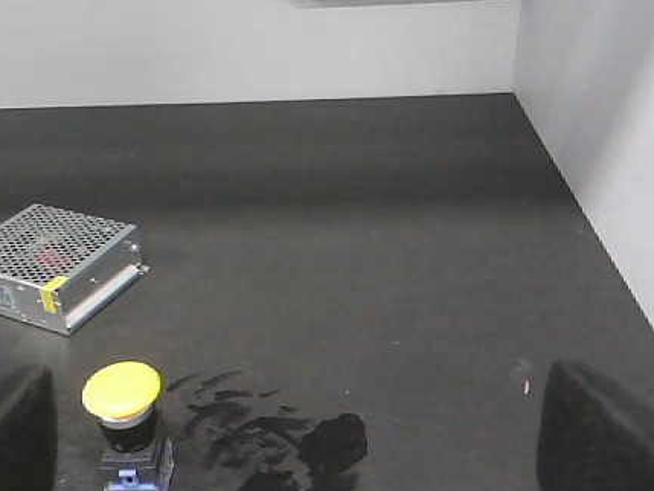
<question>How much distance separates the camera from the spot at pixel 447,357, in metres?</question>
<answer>Around 0.505 m</answer>
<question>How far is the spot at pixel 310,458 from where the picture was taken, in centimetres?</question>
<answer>Around 43.4 cm</answer>
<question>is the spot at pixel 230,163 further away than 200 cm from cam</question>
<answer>No</answer>
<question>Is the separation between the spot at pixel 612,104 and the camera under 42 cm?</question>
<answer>No</answer>
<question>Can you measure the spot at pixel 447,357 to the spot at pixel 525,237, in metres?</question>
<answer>Around 0.174 m</answer>
